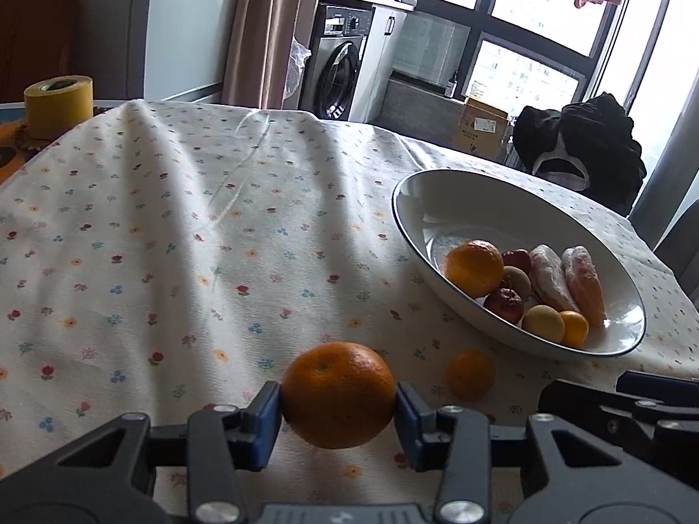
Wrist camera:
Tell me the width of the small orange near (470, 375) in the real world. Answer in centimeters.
Probably around 2.7 cm.
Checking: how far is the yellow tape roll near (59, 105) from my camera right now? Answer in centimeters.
The yellow tape roll near (59, 105) sits about 31.9 cm away.
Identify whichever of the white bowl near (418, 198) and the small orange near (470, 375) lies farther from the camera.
The white bowl is further away.
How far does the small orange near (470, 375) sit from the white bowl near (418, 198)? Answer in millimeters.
Just about 153 mm.
